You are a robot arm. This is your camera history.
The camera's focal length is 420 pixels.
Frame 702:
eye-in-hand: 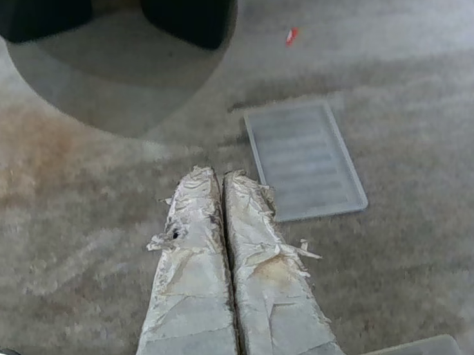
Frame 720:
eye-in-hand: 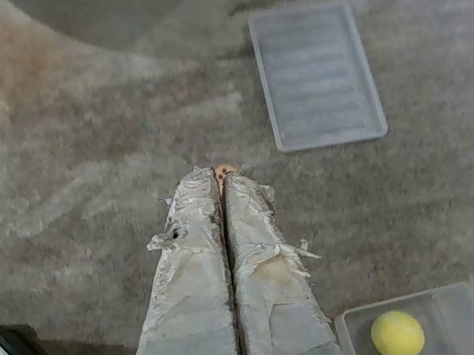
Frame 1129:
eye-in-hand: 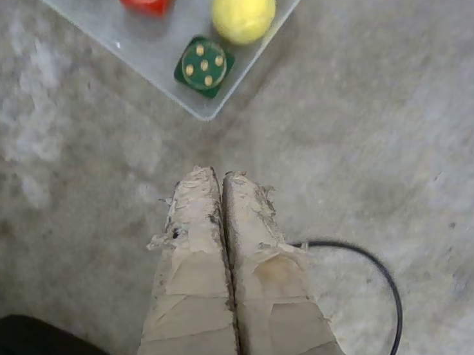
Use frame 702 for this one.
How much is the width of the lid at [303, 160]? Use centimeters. 18.6cm
